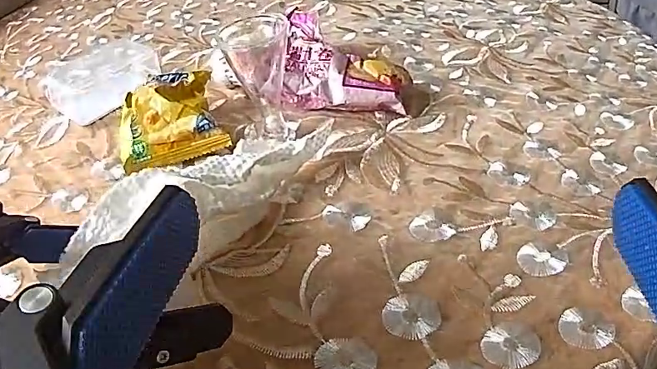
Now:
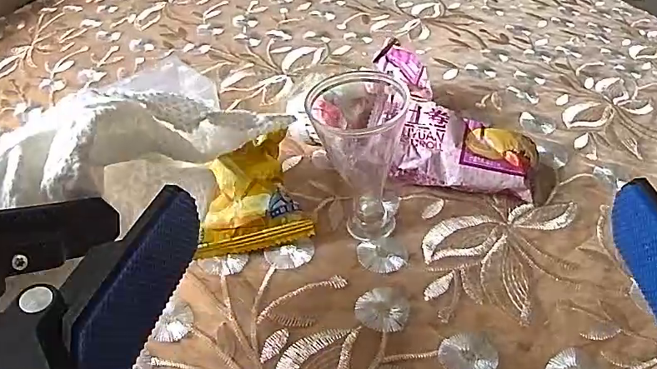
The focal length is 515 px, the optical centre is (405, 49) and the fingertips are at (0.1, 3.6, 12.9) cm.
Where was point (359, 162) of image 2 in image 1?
[263, 92]
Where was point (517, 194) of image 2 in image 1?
[391, 107]
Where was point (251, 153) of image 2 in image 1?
[182, 90]
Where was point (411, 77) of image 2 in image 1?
[307, 32]
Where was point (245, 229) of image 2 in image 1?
[178, 143]
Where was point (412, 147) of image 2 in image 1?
[305, 78]
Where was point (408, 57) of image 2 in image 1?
[306, 18]
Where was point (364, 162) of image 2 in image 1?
[267, 91]
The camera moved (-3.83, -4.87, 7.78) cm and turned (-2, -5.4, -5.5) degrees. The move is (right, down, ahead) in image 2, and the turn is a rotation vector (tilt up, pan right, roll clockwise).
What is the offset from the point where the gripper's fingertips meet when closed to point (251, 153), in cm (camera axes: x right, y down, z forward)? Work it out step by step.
Match in image 1: (182, 90)
Lens distortion: significant, but it mostly cancels in the depth
Without the rotation = (182, 90) rotated by (2, 5.4, 5.5) degrees = (236, 52)
Parallax in y = 52 - 153 = -101 px
Pixels from centre = 52 - 49 = 3 px
Depth = (focal length * move down - pixels from centre * move ahead) / parallax = (515 * (-4.87) - 3 * 7.78) / (-101) = (-2508.05 - 23.34) / (-101) = -2531.39 / (-101) = 25.1 cm
Right of the camera ≈ -7.9 cm
Down from the camera ≈ 5.3 cm
Offset = (right, down, depth) - fingertips = (-7.9, 5.3, 25.1) - (0.1, 3.6, 12.9) = (-8.0, 1.7, 12.2) cm
Between the fingers? no
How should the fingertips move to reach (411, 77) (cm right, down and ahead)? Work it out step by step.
Match in image 1: (307, 32)
Lens distortion: small
Without the rotation = (307, 32) rotated by (2, 5.4, 5.5) degrees = (359, 7)
Parallax in y = 7 - 77 = -70 px
Pixels from centre = 7 - 49 = -42 px
Depth = (focal length * move down - pixels from centre * move ahead) / parallax = (515 * (-4.87) - (-42) * 7.78) / (-70) = (-2508.05 - (-326.76)) / (-70) = -2181.29 / (-70) = 31.2 cm
Right of the camera = (x - centre x) * depth / focal length = (411 - 405) * 31.2 / 515 = 0.4 cm
Down from the camera = (y - centre y) * depth / focal length = (77 - 49) * 31.2 / 515 = 1.7 cm
Offset = (right, down, depth) - fingertips = (0.4, 1.7, 31.2) - (0.1, 3.6, 12.9) = (0.3, -1.9, 18.3) cm
Between the fingers? no
